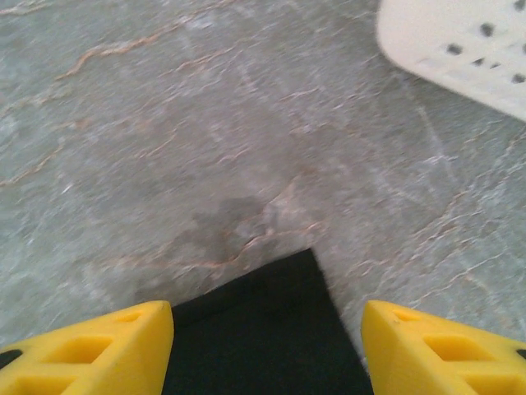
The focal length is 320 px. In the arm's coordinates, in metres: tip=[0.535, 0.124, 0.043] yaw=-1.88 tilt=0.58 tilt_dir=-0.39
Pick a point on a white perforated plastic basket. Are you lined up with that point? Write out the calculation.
White perforated plastic basket: pixel (463, 44)
Where the gripper would land: (264, 301)
Offset right in the image ≈ 0.062 m
Offset up in the image ≈ 0.084 m
Image right, in the arm's axes = (cos(yaw), sin(yaw)) = (cos(-1.88), sin(-1.88)) = (-0.304, -0.953)
Image up, in the arm's axes = (-sin(yaw), cos(yaw)) = (0.953, -0.304)
Move = offset right × image right + offset up × image up = 0.062 × (-0.304, -0.953) + 0.084 × (0.953, -0.304) = (0.061, -0.085) m
Goal = tip + move = (0.535, 0.124) + (0.061, -0.085) = (0.596, 0.039) m
Distance to move = √(0.061² + (-0.085)²) = 0.105 m
Lined up (within 0.02 m)? 0.105 ≥ 0.02, so no
